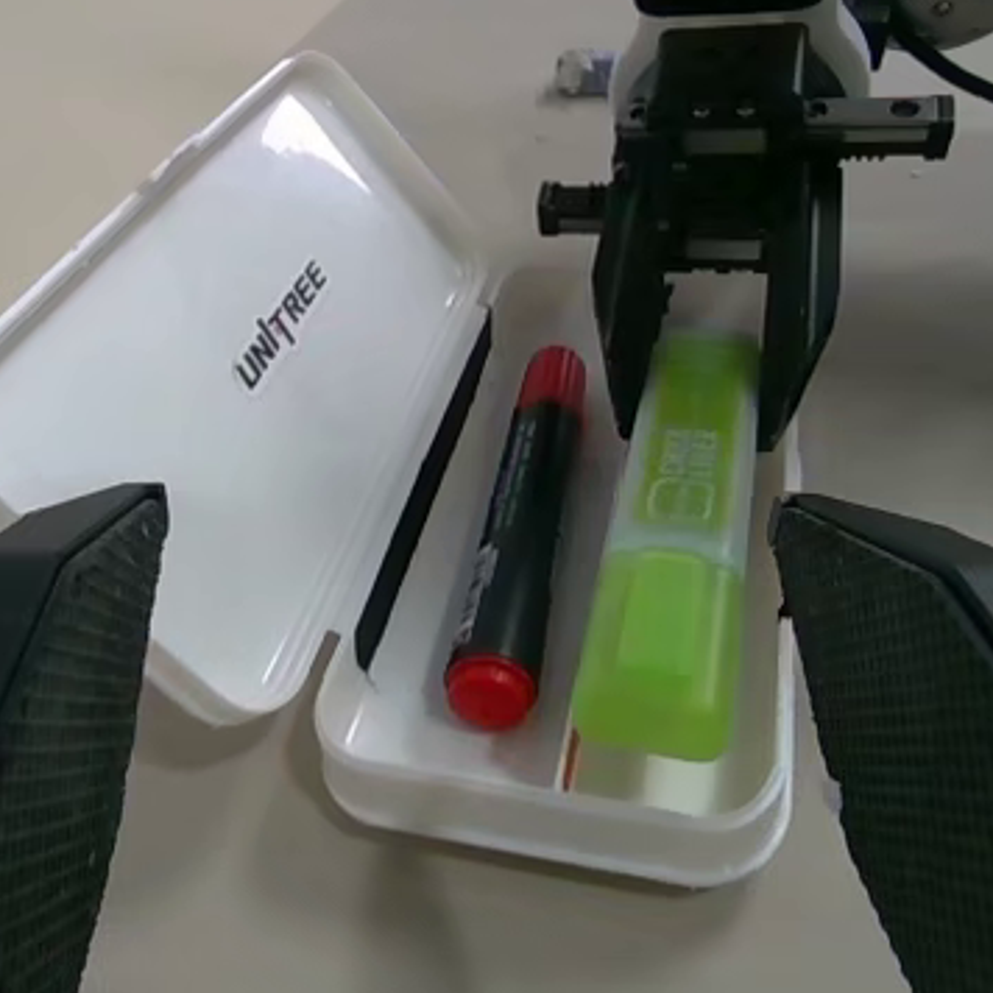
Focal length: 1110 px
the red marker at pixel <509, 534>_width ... 1.6 centimeters
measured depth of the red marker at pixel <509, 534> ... 24.7 centimeters
